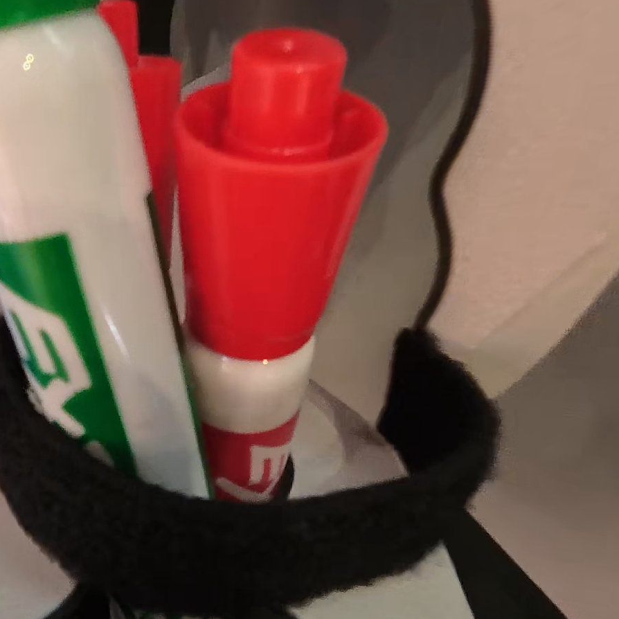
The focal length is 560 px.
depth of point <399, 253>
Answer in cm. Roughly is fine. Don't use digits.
twenty-one centimetres
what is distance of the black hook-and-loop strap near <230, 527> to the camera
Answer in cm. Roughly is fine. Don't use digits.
five centimetres
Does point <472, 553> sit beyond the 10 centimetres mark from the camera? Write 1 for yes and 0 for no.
0
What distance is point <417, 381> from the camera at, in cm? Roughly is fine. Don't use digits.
nine centimetres
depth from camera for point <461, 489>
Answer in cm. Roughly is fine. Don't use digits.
seven centimetres
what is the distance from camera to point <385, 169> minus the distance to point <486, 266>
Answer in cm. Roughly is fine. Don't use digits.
twelve centimetres
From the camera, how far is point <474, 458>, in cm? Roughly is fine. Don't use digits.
seven centimetres
